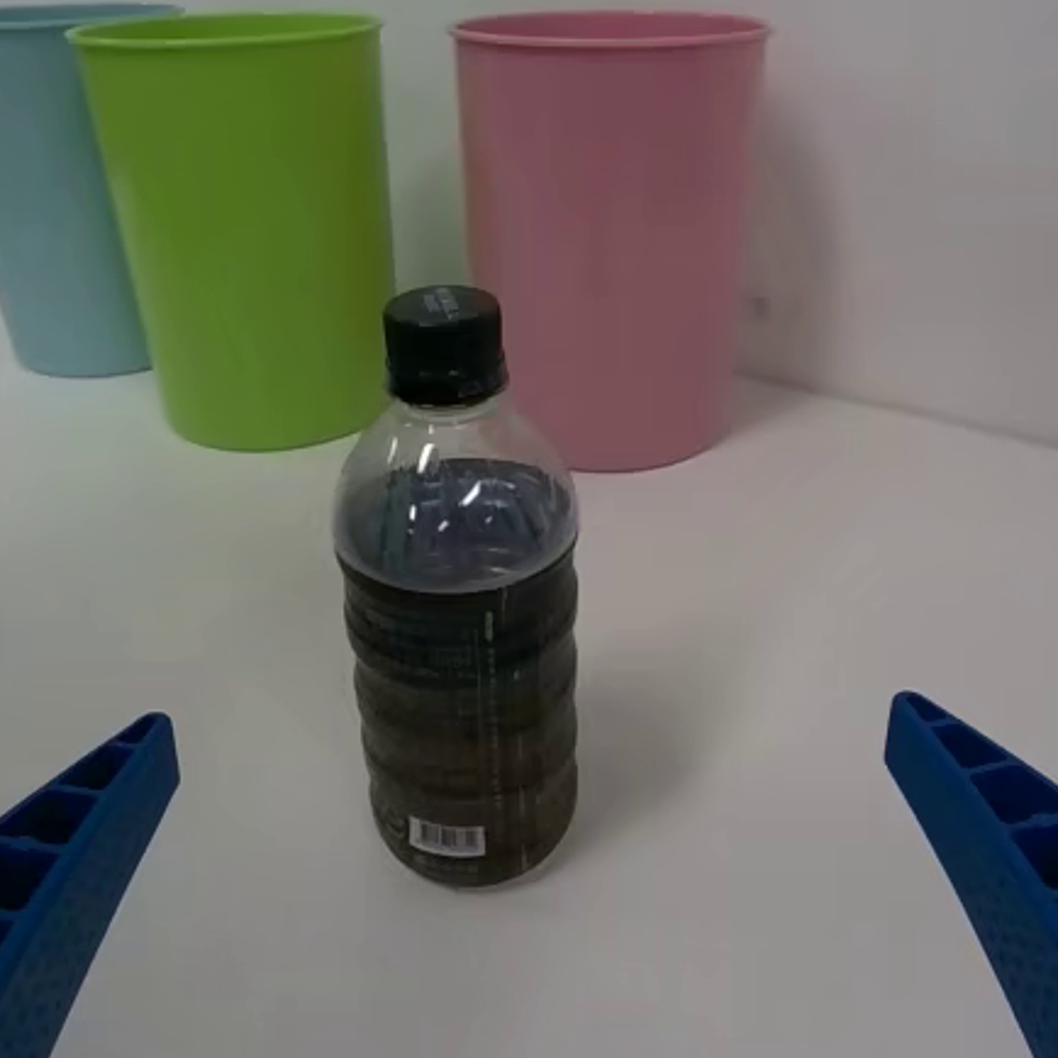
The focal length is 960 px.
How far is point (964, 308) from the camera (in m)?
0.549
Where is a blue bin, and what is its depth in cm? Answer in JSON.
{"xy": [45, 188], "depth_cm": 58.5}
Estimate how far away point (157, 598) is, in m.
0.438
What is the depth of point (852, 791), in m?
0.338
